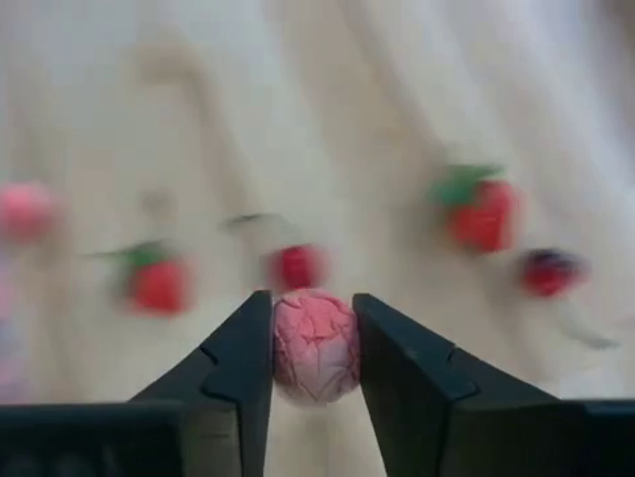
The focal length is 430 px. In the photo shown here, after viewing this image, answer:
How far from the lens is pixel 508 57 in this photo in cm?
23.2

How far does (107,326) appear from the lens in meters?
0.218

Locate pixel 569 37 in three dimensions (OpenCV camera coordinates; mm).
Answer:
(129, -103, 232)

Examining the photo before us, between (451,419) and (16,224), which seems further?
(16,224)

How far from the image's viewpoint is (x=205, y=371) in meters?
0.065

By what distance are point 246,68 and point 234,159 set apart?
0.053 metres

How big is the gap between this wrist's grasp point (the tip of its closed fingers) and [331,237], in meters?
0.113

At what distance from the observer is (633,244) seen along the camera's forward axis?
0.704 feet

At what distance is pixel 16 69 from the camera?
0.805 ft

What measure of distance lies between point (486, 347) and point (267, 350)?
0.528ft

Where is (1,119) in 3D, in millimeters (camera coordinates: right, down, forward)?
(-187, -70, 240)

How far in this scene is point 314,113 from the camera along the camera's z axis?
9.13 inches

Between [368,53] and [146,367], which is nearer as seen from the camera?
[146,367]

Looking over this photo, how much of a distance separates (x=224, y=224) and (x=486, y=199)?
0.412ft

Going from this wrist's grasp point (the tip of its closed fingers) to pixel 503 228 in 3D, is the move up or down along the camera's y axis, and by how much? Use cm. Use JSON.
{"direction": "up", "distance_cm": 2.3}

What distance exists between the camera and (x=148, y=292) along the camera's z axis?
193mm

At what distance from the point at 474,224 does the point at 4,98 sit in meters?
0.271

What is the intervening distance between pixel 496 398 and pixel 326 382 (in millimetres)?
38

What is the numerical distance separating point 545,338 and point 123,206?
22.2 centimetres

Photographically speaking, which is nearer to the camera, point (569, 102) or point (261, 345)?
point (261, 345)

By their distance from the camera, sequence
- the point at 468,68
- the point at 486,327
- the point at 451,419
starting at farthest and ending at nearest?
the point at 468,68, the point at 486,327, the point at 451,419

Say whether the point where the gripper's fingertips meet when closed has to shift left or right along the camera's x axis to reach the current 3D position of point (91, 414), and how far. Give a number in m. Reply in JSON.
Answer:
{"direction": "left", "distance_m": 0.019}

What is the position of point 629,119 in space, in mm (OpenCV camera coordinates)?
(153, -58, 224)

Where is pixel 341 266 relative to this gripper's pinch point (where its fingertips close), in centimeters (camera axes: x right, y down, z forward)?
(1.0, -0.4, 10.9)

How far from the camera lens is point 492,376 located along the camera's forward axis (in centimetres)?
6.8

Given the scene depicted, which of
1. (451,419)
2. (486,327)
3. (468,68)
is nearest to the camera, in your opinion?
(451,419)

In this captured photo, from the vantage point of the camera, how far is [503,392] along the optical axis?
63 mm
